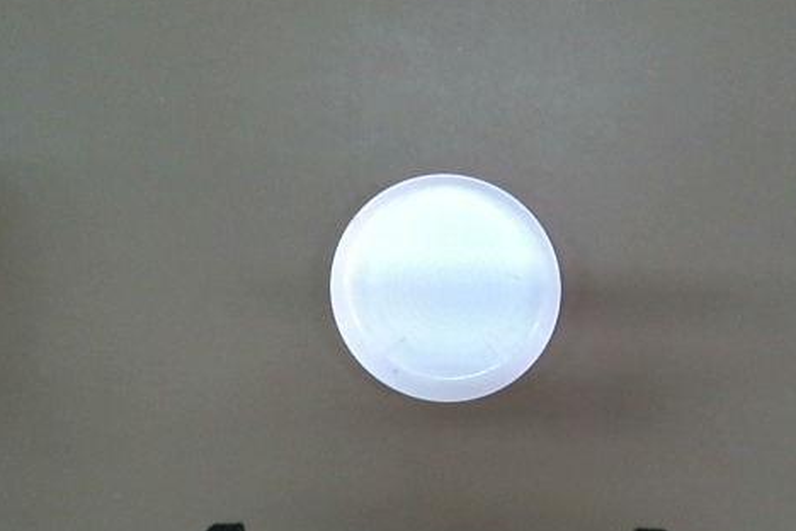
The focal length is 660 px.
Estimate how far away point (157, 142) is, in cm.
52.9
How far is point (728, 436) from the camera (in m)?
0.562
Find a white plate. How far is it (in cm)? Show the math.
Pixel: (446, 285)
Edge pixels: (330, 288), (560, 288)
Span in the image = 560 - 330 = 230 px
True span ~ 18.5 cm
Distance = focal length * true span / span in the image = 660 * 18.5 / 230 = 53.1 cm
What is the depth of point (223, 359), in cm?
56.0
